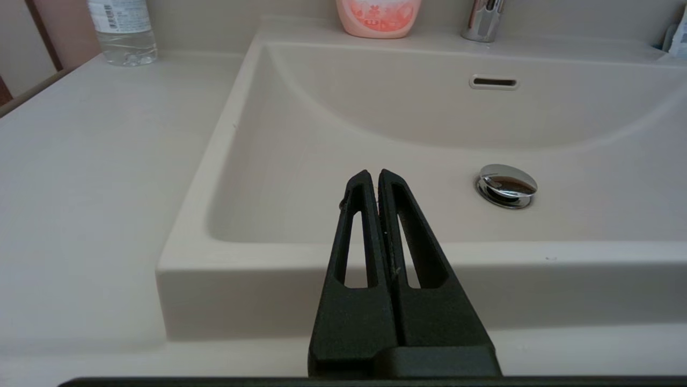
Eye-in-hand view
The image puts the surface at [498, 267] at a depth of 15.0 cm.
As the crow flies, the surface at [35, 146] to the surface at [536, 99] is 55.0 cm.
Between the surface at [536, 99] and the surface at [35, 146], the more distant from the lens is the surface at [536, 99].
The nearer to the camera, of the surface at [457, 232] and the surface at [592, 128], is the surface at [457, 232].
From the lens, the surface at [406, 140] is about 45.6 cm away.
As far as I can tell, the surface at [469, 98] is 44.4 cm from the camera.
